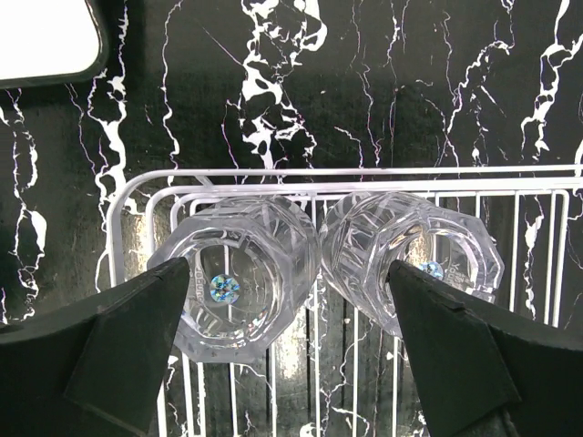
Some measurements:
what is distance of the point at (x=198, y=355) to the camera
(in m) 0.150 meters
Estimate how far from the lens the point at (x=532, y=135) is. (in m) 0.276 meters
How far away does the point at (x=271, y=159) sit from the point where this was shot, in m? 0.250 meters
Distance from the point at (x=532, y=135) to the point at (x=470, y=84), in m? 0.067 meters
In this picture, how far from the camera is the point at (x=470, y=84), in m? 0.263 meters
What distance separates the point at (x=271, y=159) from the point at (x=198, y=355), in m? 0.144 meters
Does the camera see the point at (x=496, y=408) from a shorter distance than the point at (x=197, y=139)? yes
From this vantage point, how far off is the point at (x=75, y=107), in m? 0.227 meters
